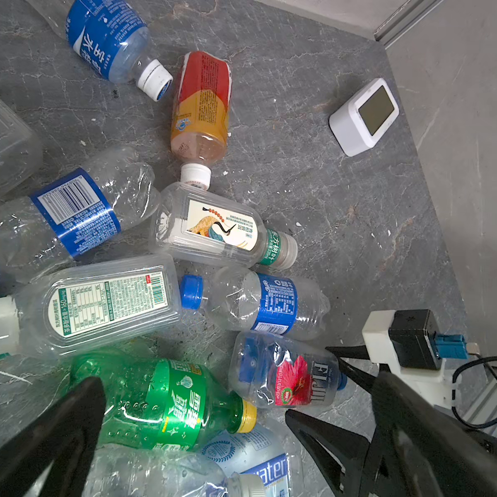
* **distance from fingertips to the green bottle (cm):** 13.8
